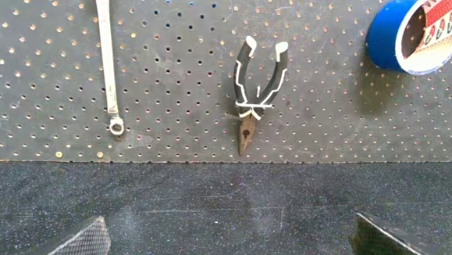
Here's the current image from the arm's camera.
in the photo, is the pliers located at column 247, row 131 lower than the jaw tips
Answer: no
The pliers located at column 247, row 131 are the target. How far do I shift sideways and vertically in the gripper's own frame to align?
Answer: right: 1.7 cm; down: 8.0 cm
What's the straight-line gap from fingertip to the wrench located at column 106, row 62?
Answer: 26.9 cm
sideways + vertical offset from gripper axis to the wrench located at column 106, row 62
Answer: left: 15.1 cm; up: 2.1 cm
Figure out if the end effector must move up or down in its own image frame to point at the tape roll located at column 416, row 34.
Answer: up
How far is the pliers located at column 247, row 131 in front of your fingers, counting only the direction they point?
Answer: 25.4 cm
